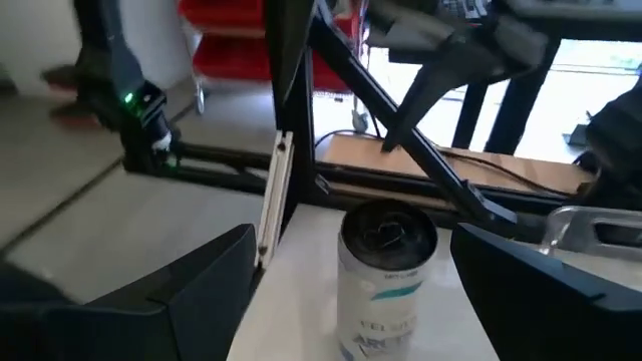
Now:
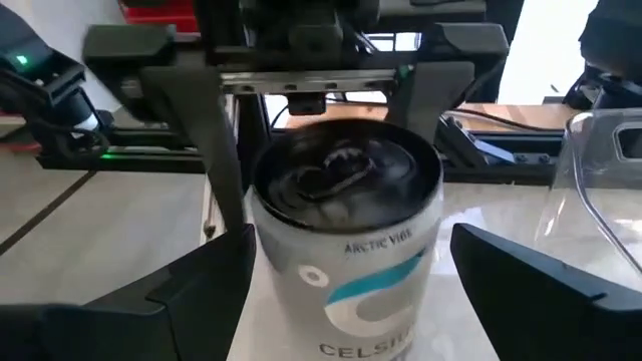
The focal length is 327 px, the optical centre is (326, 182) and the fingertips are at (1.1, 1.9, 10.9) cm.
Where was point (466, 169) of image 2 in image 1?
[473, 221]
